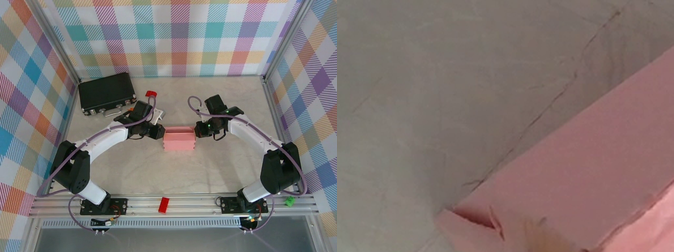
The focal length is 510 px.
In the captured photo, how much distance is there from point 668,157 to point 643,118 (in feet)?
0.06

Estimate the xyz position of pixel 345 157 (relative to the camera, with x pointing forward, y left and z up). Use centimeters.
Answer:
(19.1, 5.7, -1.1)

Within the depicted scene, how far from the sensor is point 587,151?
11.0cm

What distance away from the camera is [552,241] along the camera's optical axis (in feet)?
0.30

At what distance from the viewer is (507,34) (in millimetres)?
211

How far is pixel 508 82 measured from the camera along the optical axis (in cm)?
21.0

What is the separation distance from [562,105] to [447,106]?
48 millimetres

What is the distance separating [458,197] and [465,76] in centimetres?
4.7

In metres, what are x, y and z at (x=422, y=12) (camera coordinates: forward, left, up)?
(0.201, 0.032, 0.045)

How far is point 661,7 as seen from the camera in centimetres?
23.3

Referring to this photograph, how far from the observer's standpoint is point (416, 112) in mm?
199

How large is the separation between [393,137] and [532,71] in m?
0.06

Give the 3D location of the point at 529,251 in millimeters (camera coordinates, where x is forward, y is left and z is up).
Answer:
(101, -5, -24)

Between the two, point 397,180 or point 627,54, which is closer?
point 397,180

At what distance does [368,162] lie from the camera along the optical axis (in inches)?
7.61

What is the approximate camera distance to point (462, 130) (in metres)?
0.20

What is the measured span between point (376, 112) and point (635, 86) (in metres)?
0.11

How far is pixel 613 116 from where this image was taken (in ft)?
0.39

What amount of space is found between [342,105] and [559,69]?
0.09 m
